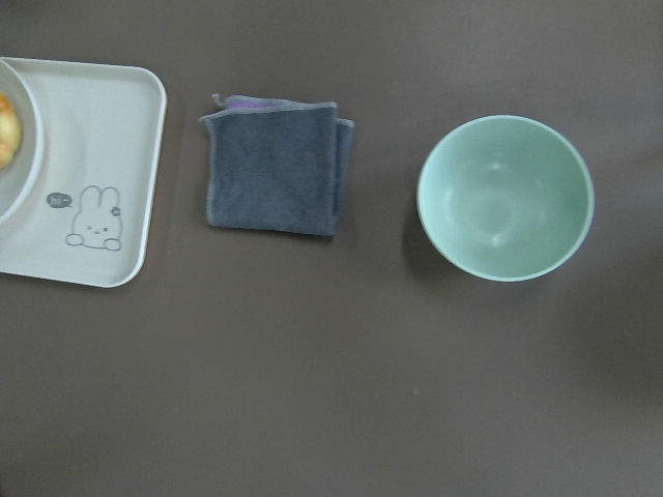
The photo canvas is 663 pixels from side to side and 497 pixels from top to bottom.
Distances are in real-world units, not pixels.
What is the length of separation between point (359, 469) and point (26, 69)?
0.524m

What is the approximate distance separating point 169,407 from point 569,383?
36.6cm

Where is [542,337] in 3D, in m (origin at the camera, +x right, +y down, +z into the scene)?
(0.185, 0.080, 0.423)

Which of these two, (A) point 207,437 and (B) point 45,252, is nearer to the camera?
(A) point 207,437

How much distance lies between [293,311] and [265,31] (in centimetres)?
27.8

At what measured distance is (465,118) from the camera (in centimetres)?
44.7

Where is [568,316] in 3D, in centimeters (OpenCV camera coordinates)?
(20.7, 6.1, 42.2)

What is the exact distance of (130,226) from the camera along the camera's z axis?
0.476m

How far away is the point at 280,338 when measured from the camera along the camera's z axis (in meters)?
0.450

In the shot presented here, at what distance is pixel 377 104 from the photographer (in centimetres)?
45.8

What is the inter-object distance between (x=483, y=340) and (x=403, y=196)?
14.9 cm

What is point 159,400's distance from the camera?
18.06 inches

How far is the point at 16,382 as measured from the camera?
0.478m

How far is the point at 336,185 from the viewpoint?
1.482ft

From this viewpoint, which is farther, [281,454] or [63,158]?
[63,158]

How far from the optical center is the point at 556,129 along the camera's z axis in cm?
43.7

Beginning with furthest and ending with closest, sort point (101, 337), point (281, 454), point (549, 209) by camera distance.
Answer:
1. point (101, 337)
2. point (281, 454)
3. point (549, 209)

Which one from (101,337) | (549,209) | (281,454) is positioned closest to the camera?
(549,209)

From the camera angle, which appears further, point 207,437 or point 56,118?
point 56,118

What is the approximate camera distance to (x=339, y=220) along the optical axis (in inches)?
17.84

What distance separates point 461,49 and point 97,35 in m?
0.371

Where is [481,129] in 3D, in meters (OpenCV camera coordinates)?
(0.125, -0.099, 0.404)

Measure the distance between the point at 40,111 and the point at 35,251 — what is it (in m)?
0.146
